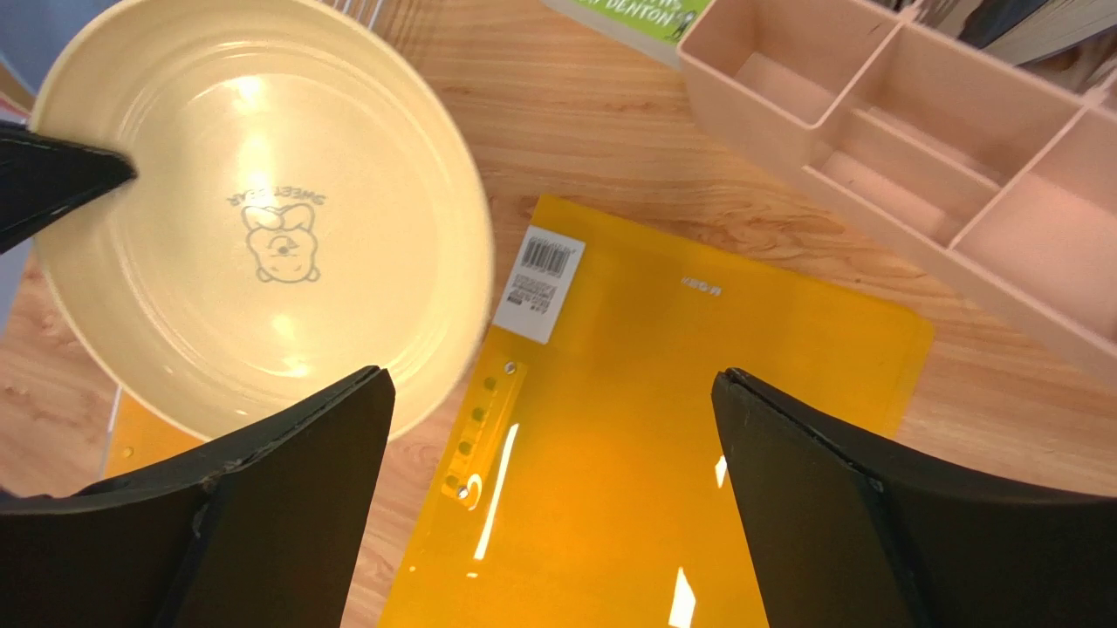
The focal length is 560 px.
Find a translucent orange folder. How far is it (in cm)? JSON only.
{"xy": [579, 533], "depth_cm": 35.0}
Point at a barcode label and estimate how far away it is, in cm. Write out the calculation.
Location: (548, 258)
Edges: (519, 334), (558, 233)
Span in pixels = √((558 - 519)² + (334 - 233)²) = 108 px
Actual span ≈ 7.0 cm
Depth = focal length · actual span / span in pixels = 560 · 7.0 / 108 = 36.3 cm
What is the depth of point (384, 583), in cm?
39.6
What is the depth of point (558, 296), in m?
0.363
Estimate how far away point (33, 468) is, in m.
0.540
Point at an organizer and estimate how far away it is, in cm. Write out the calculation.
Location: (971, 190)
Edges: (881, 242), (995, 59)
Span in pixels = √((995 - 881)² + (242 - 59)²) = 216 px
Actual span ≈ 9.8 cm
Depth = focal length · actual span / span in pixels = 560 · 9.8 / 216 = 25.4 cm
